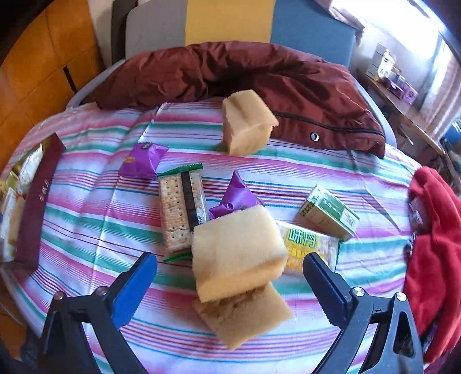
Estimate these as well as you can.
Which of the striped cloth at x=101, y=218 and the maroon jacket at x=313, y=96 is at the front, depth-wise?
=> striped cloth
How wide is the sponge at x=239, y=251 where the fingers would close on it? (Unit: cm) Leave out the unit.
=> 6.6
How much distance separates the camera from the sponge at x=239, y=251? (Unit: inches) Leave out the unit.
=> 4.6
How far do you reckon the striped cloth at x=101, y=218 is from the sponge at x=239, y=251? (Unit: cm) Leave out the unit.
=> 18.3
